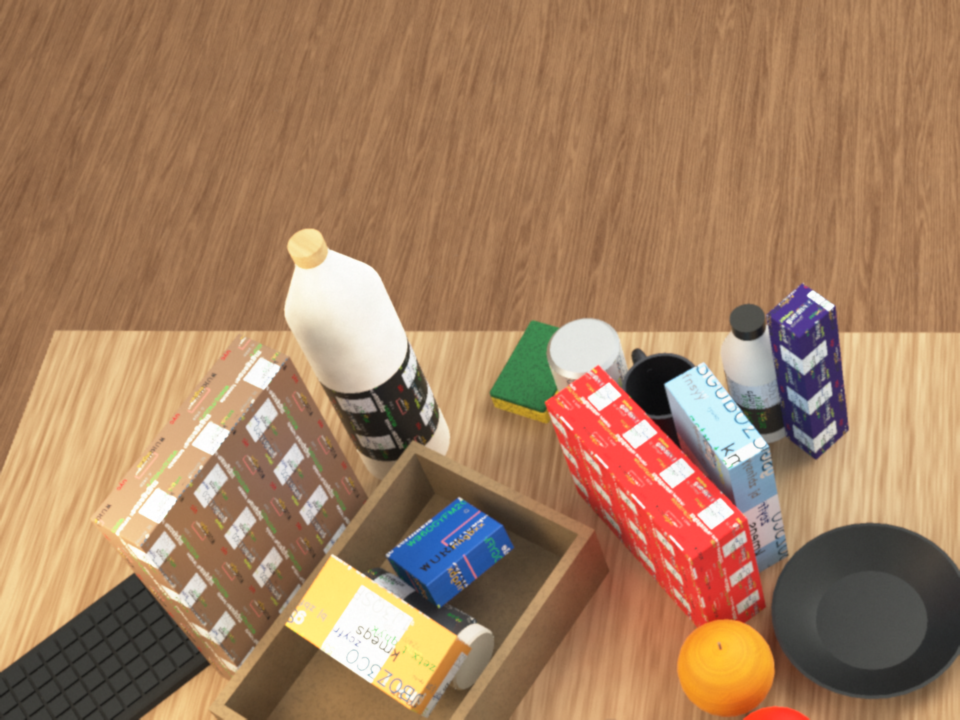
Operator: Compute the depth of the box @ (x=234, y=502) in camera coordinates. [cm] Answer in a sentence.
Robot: Seen from the camera, the box @ (x=234, y=502) lies at a depth of 136 cm.
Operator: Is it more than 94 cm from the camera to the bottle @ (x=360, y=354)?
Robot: Yes
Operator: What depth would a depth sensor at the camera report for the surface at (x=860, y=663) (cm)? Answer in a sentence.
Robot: Seen from the camera, the surface at (x=860, y=663) lies at a depth of 139 cm.
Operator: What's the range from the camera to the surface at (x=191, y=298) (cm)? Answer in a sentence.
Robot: The depth of the surface at (x=191, y=298) is 288 cm.
